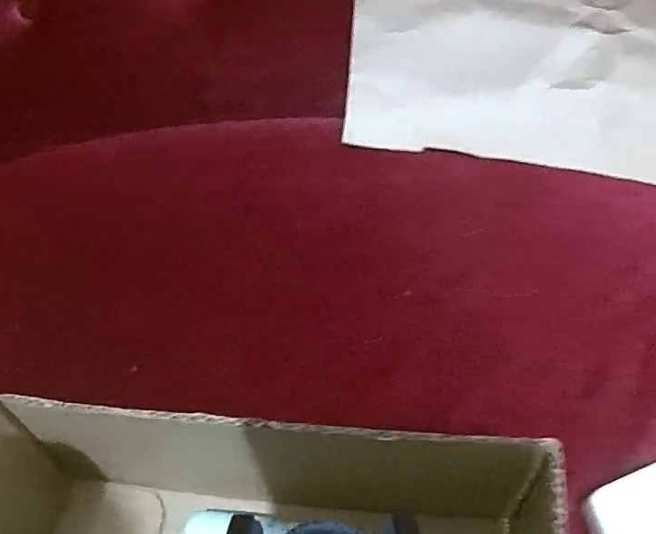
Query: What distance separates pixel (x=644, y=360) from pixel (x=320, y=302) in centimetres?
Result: Just about 16.6 centimeters.
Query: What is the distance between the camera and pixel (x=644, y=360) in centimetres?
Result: 23.9 centimeters or so.
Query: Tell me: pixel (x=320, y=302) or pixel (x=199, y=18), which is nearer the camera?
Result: Pixel (x=320, y=302), by the look of it.
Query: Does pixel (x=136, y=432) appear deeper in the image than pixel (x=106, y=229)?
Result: no
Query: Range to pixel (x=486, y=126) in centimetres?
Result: I'd say 36.0 centimeters.
